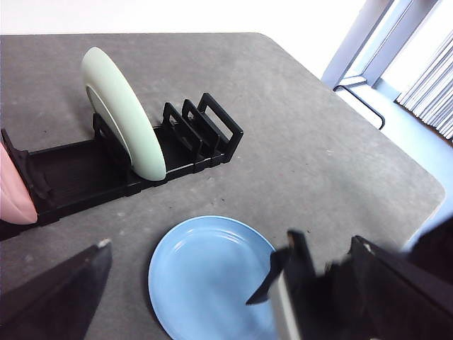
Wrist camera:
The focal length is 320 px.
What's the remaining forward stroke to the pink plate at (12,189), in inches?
9.9in
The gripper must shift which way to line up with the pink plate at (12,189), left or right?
Left
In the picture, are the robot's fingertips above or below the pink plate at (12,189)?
Below
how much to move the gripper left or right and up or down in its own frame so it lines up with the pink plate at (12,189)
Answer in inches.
10.5in to the left, then 3.4in down
